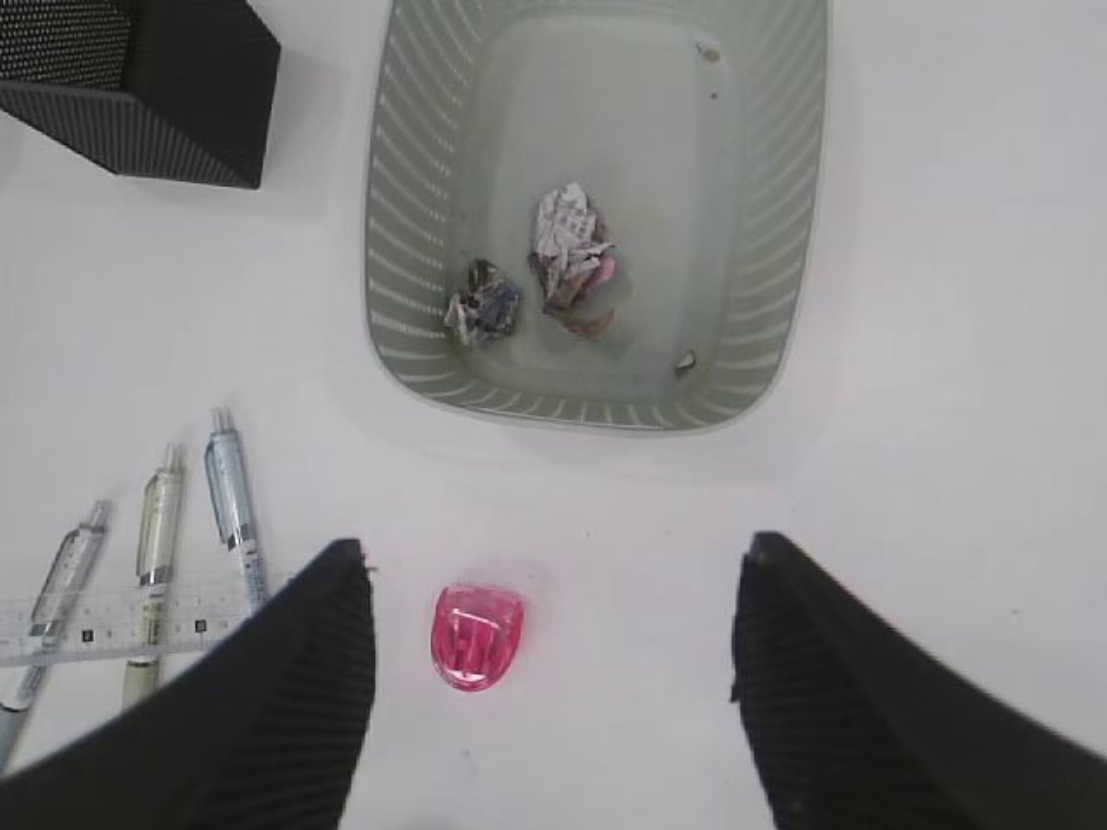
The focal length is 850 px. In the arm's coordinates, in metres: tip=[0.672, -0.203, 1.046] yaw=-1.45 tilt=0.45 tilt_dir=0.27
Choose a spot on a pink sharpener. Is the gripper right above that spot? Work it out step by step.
Pink sharpener: at (476, 635)
Spot straight below the gripper: (581, 452)
Gap right in the image ≈ -0.044 m
Gap up in the image ≈ -0.075 m
Image right, in the arm's axes = (cos(yaw), sin(yaw)) = (cos(-1.45), sin(-1.45)) = (0.121, -0.993)
Image up, in the arm's axes = (-sin(yaw), cos(yaw)) = (0.993, 0.121)
Move = gap right · image right + gap up · image up = -0.044 · (0.121, -0.993) + (-0.075) · (0.993, 0.121) = (-0.080, 0.035) m
Target = tip + move = (0.672, -0.203) + (-0.080, 0.035) = (0.592, -0.168) m
Distance to move = √((-0.080)² + 0.035²) = 0.087 m
Lined up (within 0.02 m)? 0.087 ≥ 0.02, so no
